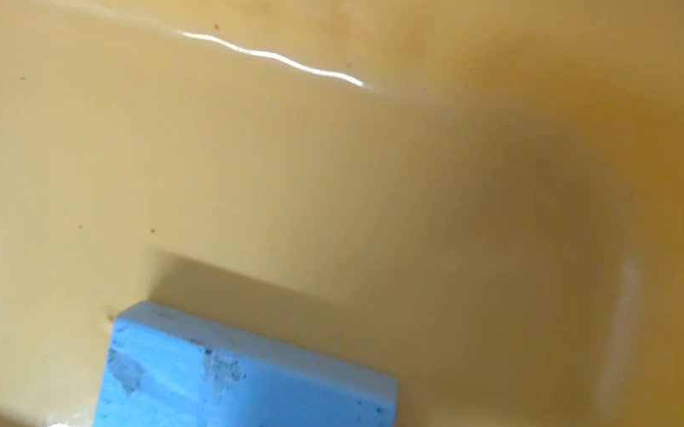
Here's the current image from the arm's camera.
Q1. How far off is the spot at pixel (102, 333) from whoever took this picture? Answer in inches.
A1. 5.2 inches.

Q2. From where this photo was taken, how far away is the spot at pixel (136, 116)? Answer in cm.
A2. 12.7 centimetres.

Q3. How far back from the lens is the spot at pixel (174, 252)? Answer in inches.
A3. 5.1 inches.

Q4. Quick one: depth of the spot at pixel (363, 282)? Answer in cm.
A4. 12.5 centimetres.

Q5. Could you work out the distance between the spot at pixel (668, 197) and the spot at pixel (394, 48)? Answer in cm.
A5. 5.6 centimetres.

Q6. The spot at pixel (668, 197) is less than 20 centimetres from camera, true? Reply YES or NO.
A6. YES.

